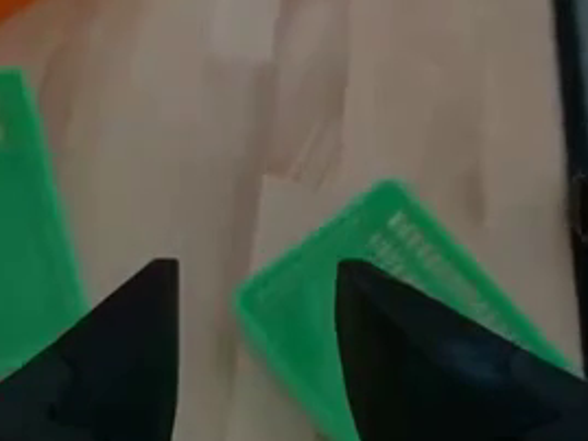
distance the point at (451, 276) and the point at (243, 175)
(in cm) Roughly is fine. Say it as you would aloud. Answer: Thirteen centimetres
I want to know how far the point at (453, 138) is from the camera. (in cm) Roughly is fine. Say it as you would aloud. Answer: Forty-seven centimetres
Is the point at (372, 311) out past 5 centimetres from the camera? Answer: Yes
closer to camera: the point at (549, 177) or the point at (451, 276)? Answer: The point at (451, 276)
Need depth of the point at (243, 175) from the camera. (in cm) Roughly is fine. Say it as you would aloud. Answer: Forty-two centimetres
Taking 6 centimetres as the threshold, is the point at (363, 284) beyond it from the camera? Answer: Yes
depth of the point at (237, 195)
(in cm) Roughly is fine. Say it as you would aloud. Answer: Forty-two centimetres
